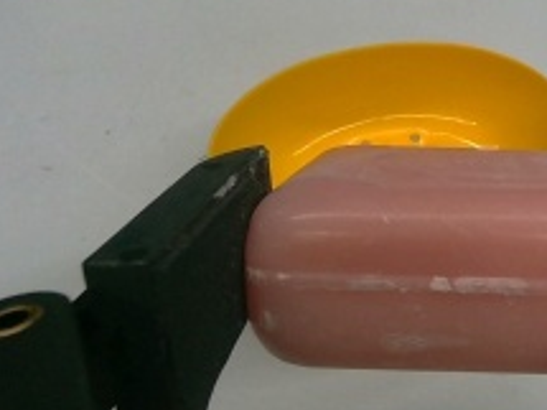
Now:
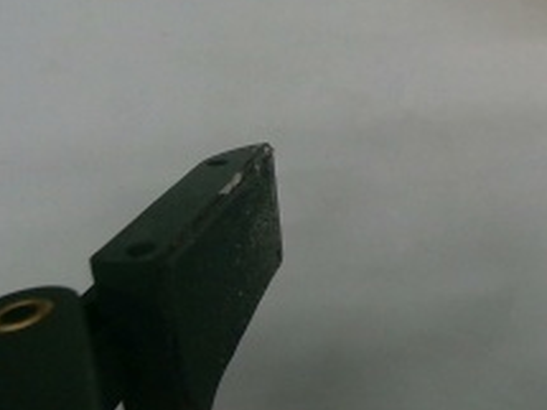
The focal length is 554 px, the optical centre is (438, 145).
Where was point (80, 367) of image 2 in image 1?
on the gripper
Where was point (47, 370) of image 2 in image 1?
on the gripper
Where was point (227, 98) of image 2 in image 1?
out of view
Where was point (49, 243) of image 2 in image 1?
out of view
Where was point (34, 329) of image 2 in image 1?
on the gripper
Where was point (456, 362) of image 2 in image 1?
out of view
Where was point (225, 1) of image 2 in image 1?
hidden
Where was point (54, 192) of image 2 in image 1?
out of view
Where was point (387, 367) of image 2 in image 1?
out of view
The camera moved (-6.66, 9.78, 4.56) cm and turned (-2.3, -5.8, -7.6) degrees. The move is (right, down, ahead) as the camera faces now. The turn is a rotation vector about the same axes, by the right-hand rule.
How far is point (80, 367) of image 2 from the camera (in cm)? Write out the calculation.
Match in image 1: it moves with the camera, so can't triangulate
Depth ~ 5.4 cm
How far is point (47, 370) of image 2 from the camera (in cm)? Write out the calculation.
Match in image 1: it moves with the camera, so can't triangulate
Depth ~ 5.3 cm
